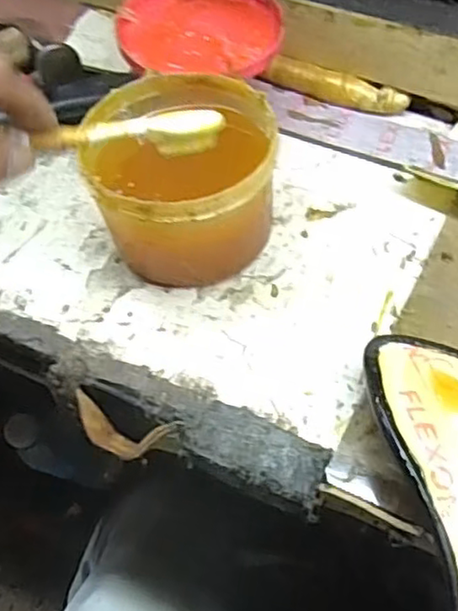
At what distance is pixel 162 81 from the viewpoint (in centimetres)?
43.5

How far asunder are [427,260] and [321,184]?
0.102 metres

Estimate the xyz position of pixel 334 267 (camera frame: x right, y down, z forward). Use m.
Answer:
(0.072, -0.026, 0.436)

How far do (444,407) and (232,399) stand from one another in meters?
0.124

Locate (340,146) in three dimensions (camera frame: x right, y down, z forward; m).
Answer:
(0.085, -0.122, 0.493)

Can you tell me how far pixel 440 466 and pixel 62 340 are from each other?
24.6 cm

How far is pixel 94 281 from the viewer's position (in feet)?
1.478

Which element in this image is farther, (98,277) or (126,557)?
(126,557)

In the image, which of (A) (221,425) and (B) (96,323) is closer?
(A) (221,425)

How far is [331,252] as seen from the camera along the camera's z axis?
44.2 cm

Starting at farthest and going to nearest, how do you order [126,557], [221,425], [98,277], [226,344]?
[126,557]
[98,277]
[226,344]
[221,425]

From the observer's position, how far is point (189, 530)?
0.596m

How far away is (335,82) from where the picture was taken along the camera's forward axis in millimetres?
508

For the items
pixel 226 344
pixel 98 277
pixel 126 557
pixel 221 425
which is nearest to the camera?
pixel 221 425

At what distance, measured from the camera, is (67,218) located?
487 mm

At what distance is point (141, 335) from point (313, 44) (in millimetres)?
265

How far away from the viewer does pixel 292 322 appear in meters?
0.415

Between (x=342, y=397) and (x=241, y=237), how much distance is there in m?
0.125

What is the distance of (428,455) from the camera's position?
30.7 centimetres

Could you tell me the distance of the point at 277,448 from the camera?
0.354m

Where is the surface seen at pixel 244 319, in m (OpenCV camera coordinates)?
(0.010, 0.009, 0.418)

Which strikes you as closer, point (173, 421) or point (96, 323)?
point (173, 421)

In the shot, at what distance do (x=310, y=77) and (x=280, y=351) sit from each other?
240mm
